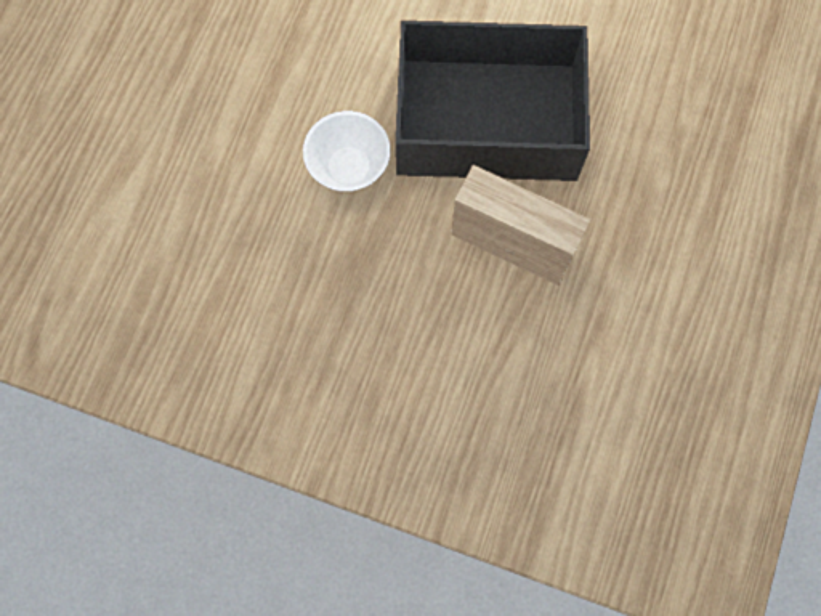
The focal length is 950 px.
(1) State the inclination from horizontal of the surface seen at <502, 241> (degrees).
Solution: 90°.
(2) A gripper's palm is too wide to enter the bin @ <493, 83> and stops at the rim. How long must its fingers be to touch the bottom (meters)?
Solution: 0.07 m.
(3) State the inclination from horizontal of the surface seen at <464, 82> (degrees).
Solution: 0°.
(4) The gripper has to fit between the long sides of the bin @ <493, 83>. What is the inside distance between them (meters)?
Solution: 0.13 m.
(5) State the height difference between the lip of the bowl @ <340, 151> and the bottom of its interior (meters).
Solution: 0.04 m.
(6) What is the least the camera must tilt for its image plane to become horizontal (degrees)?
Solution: 17°.
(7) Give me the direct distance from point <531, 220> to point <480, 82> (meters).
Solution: 0.23 m.
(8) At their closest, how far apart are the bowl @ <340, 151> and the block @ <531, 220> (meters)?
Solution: 0.09 m.
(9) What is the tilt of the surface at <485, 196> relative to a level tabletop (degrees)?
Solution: 0°.
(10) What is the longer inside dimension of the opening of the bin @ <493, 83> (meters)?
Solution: 0.19 m.
